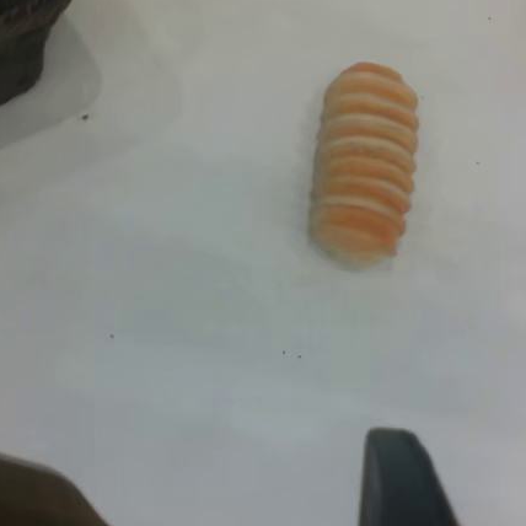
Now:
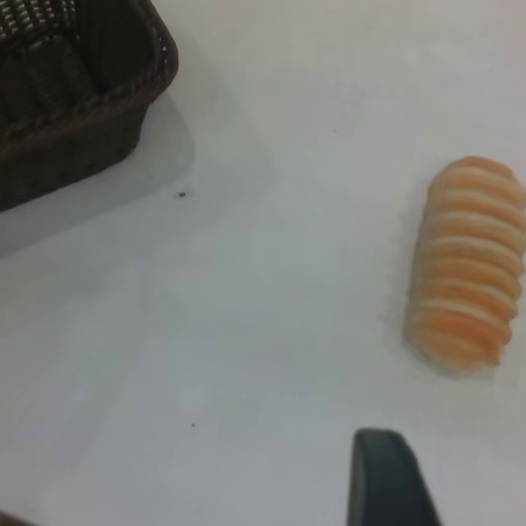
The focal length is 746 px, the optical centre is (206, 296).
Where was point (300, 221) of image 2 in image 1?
[205, 137]
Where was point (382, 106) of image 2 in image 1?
[275, 22]
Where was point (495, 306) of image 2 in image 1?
[390, 199]
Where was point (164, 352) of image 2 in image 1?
[81, 271]
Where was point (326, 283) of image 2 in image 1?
[234, 194]
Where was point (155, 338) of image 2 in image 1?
[72, 259]
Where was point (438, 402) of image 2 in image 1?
[344, 294]
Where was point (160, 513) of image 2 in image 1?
[91, 420]
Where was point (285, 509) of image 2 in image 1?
[210, 404]
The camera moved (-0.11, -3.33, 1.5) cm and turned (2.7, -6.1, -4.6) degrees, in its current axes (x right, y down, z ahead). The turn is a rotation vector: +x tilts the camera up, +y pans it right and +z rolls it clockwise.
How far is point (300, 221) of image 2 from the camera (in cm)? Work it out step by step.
In image 1: (205, 137)
Lens distortion: small
Without the rotation = (205, 137) rotated by (-2.7, 6.1, 4.6) degrees = (296, 176)
Disparity in y = 176 - 221 = -45 px
Pixels from centre = 176 - 296 = -120 px
Depth = (focal length * move down - pixels from centre * move ahead) / disparity = (746 * (-3.33) - (-120) * 1.5) / (-45) = (-2484.18 - (-180)) / (-45) = -2304.18 / (-45) = 51.2 cm
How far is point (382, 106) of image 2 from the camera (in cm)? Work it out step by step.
In image 1: (275, 22)
Lens distortion: small
Without the rotation = (275, 22) rotated by (-2.7, 6.1, 4.6) degrees = (375, 67)
Disparity in y = 67 - 106 = -39 px
Pixels from centre = 67 - 296 = -229 px
Depth = (focal length * move down - pixels from centre * move ahead) / disparity = (746 * (-3.33) - (-229) * 1.5) / (-39) = (-2484.18 - (-343.5)) / (-39) = -2140.68 / (-39) = 54.9 cm
